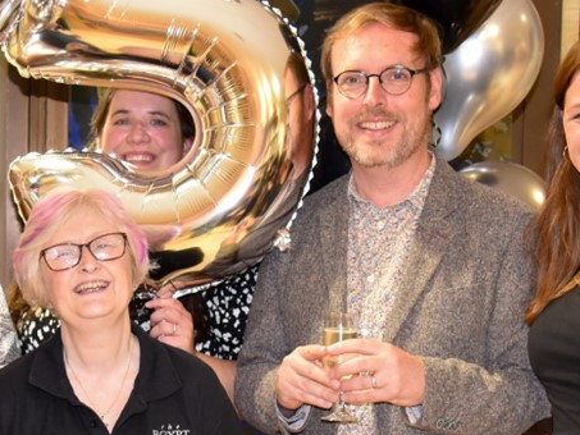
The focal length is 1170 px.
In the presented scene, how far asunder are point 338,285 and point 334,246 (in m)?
0.08

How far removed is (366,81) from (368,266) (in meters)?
0.33

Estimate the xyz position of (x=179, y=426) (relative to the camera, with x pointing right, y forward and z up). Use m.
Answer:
(-0.16, 1.71, -0.31)

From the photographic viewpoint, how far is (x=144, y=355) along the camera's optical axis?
5.76 ft

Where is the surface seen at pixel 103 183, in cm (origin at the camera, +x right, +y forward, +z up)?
(-33, 201, 6)

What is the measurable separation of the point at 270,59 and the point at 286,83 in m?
0.05

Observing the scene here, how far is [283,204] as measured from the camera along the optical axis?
83.9 inches

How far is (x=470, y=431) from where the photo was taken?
6.18 feet

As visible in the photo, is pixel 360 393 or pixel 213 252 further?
pixel 213 252

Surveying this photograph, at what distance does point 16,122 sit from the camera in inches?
126

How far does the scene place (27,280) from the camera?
1739 mm

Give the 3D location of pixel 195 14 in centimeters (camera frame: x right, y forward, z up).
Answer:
(-17, 209, 37)

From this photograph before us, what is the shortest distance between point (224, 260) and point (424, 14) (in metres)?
0.59

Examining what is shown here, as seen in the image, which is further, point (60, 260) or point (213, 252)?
point (213, 252)

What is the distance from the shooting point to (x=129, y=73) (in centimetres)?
216

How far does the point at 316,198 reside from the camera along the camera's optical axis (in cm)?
215

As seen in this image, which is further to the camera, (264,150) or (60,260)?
(264,150)

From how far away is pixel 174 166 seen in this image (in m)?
2.15

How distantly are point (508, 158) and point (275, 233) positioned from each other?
1.50 meters

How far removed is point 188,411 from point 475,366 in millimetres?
482

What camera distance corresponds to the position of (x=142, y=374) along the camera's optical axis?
1.72 m
